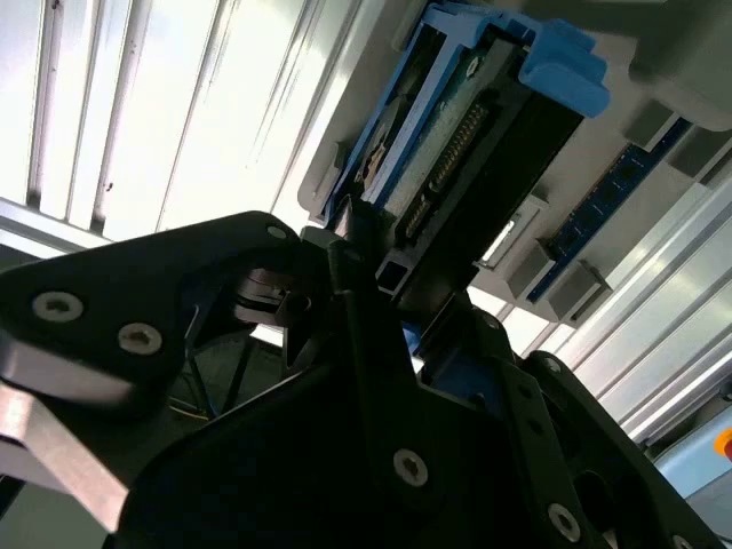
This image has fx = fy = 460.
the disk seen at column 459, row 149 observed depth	0.108 m.
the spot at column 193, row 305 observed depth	0.091 m.
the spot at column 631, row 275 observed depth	0.313 m.
